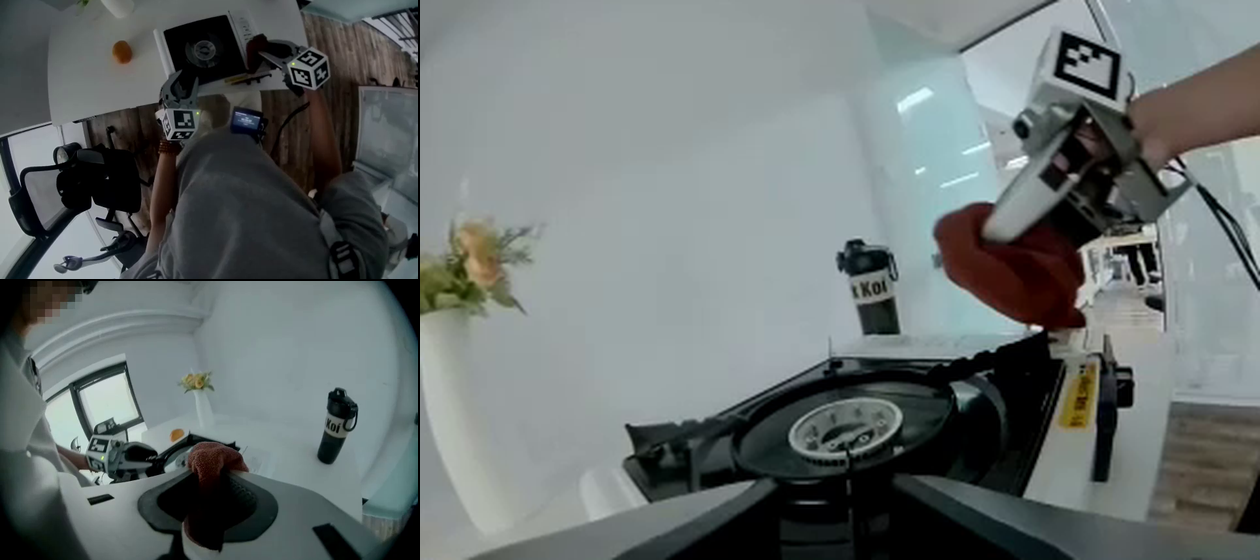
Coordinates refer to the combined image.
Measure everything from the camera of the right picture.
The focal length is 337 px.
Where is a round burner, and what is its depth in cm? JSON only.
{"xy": [849, 422], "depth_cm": 18.8}
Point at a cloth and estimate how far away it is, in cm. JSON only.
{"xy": [1015, 271], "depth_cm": 23.0}
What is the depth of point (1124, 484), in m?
0.149
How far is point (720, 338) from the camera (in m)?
1.029
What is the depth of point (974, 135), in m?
1.867
